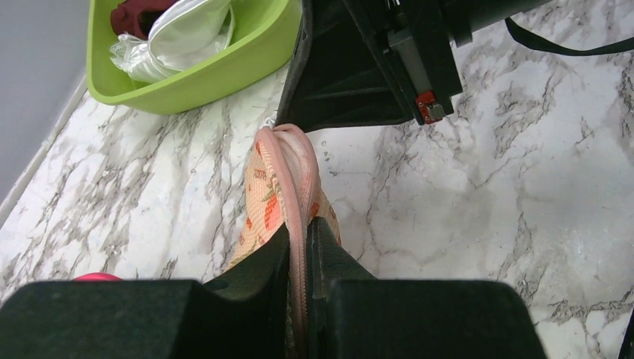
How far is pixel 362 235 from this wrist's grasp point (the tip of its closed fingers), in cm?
16.0

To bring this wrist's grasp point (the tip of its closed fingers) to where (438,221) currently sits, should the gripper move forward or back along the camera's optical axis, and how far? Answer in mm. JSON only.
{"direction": "forward", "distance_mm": 132}

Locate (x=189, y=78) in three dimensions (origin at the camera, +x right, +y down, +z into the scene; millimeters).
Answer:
(-134, -108, 331)

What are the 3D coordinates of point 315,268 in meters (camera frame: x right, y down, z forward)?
(-0.001, 0.023, 0.087)

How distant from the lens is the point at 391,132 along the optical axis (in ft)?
1.048

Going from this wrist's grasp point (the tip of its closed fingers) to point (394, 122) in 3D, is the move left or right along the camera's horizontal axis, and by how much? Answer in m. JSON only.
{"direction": "right", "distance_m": 0.045}

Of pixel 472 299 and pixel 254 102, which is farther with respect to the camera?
pixel 254 102

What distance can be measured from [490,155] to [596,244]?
0.329 feet

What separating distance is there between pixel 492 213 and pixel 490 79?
0.420 feet

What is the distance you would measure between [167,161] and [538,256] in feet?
1.329

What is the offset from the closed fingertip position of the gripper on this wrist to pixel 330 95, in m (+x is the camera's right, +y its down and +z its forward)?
(0.012, -0.063, 0.014)

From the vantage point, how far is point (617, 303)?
0.226 meters

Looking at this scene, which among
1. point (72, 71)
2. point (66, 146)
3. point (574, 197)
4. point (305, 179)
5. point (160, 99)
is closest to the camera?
point (305, 179)

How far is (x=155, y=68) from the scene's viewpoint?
14.19 inches

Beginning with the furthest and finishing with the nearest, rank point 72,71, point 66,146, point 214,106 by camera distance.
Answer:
point 72,71 > point 66,146 > point 214,106

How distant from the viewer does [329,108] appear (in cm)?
17.1

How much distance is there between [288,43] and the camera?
0.355m

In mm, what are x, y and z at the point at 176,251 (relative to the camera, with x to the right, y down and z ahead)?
(-161, 77, 363)

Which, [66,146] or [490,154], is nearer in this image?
[490,154]

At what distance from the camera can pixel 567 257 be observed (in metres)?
0.243

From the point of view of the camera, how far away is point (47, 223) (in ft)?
1.481

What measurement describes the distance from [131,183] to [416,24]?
421 mm

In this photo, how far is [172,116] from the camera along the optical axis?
431mm

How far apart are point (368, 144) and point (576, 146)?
173 mm

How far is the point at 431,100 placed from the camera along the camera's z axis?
137 mm

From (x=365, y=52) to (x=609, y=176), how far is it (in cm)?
23.6

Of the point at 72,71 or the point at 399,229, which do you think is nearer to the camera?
the point at 399,229
